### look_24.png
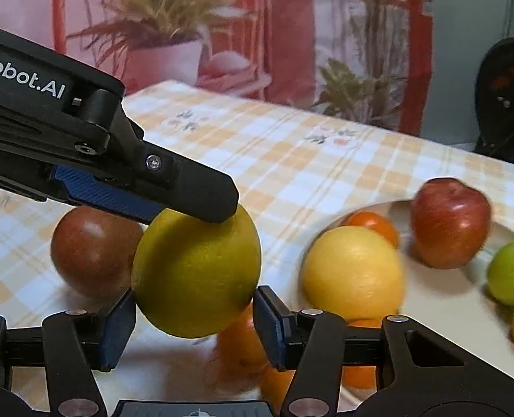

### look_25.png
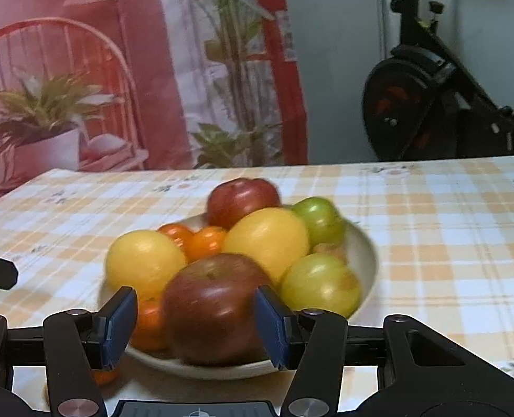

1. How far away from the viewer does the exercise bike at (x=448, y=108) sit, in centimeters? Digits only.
112.5
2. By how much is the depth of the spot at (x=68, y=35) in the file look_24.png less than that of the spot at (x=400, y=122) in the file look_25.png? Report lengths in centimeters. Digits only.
76.4
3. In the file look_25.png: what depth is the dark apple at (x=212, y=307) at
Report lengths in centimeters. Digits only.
18.0
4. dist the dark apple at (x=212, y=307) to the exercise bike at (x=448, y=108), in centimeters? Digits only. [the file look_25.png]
120.1
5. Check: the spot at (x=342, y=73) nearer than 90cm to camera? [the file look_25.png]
no
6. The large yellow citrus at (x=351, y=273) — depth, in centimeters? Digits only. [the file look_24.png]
20.3
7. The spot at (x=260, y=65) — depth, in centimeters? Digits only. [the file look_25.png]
98.4
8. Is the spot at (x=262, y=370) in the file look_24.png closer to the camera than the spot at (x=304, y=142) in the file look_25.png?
yes
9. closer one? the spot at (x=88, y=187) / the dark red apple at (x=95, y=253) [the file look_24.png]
spot at (x=88, y=187)
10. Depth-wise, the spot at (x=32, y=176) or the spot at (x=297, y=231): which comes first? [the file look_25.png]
spot at (x=297, y=231)
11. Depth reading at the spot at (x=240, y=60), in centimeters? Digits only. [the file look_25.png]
94.4
